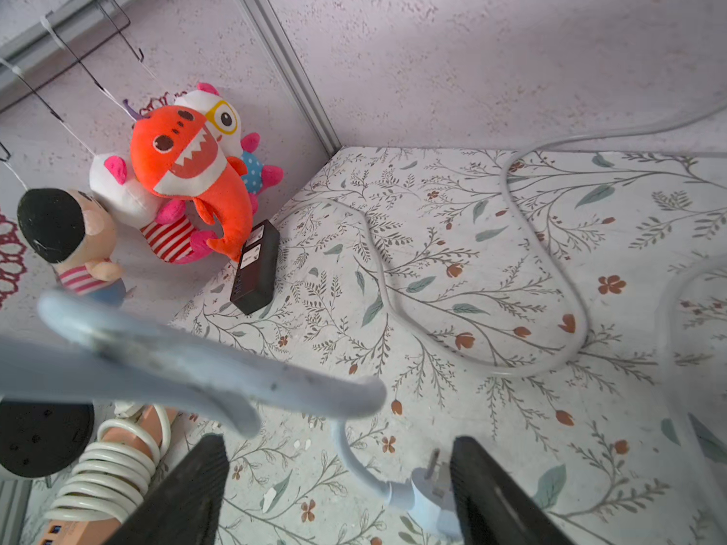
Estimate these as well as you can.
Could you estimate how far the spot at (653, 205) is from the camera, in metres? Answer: Approximately 0.278 metres.
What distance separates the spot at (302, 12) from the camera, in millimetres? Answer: That's 513 millimetres.
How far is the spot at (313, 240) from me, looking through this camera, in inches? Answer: It's 19.0 inches away.
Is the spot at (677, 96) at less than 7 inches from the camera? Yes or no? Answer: No
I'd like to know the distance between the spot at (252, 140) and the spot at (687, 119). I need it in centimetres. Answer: Roughly 55.6 centimetres in a straight line.
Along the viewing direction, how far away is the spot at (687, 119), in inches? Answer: Its depth is about 12.0 inches.
